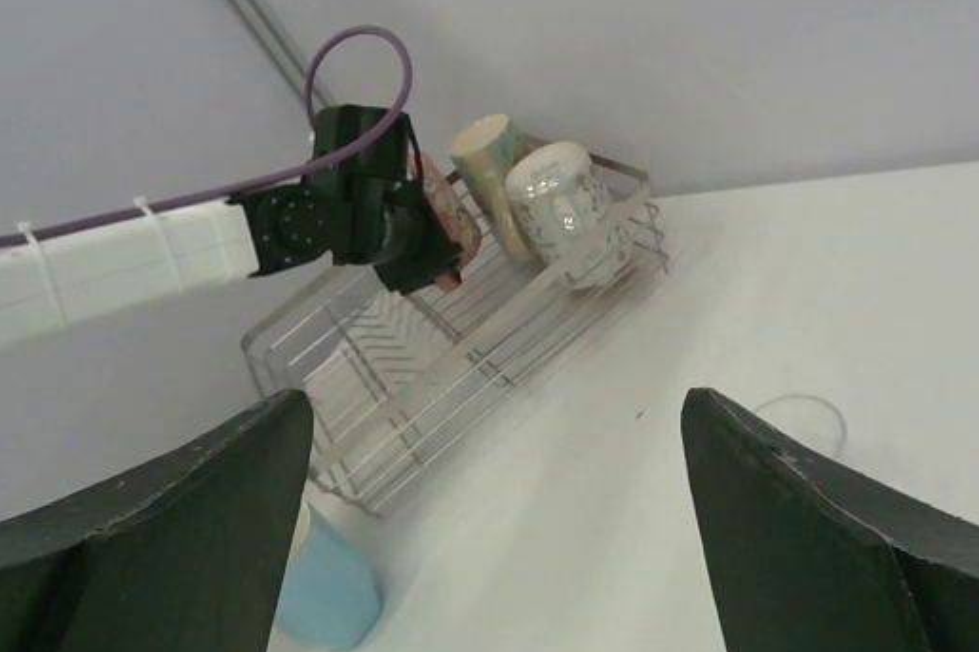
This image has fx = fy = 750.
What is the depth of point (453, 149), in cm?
79.5
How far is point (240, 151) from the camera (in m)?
0.923
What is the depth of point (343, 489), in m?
0.723
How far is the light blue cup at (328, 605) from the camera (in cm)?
53.0
